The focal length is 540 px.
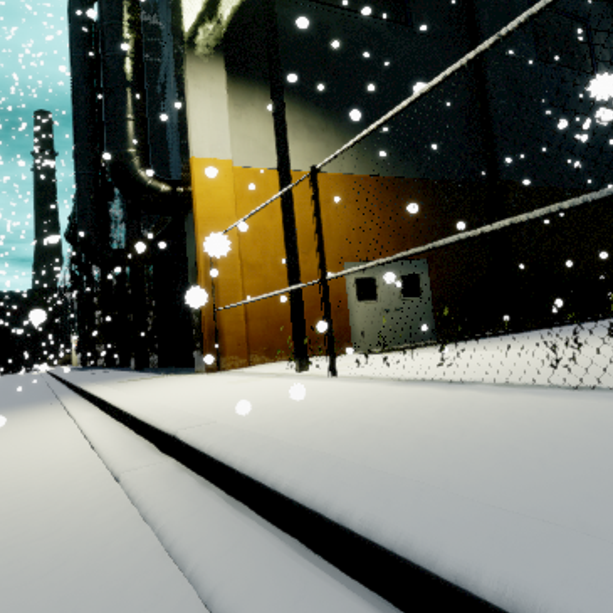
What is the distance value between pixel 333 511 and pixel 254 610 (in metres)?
0.38

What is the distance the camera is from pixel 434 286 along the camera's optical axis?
16.0 meters

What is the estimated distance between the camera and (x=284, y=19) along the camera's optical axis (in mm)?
14660

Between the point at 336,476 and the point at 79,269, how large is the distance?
151 ft

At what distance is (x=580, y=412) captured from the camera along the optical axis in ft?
9.85

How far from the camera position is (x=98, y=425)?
7.32 metres

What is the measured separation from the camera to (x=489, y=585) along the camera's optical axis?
1308 mm

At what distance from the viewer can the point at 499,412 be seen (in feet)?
11.1

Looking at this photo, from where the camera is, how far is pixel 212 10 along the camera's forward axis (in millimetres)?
13297

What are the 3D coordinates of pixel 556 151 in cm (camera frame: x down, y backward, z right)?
(-595, -1900, 965)

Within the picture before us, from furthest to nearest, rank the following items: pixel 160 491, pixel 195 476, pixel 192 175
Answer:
pixel 192 175 > pixel 195 476 > pixel 160 491

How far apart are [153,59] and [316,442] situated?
18544mm

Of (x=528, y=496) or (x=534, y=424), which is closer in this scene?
(x=528, y=496)

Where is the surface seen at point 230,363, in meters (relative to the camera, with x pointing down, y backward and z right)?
(1.24, -12.85, -1.61)

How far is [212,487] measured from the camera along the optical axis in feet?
11.3

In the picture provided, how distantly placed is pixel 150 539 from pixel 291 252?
6.83 metres

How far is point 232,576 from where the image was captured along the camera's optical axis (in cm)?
213

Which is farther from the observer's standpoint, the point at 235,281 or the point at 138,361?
the point at 138,361

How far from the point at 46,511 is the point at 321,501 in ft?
8.09

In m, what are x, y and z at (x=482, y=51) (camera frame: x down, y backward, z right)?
(-2.26, -4.37, 1.55)

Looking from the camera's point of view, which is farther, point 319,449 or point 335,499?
point 319,449

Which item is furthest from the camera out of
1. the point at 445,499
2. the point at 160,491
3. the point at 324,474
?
the point at 160,491

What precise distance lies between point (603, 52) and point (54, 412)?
78.8 ft
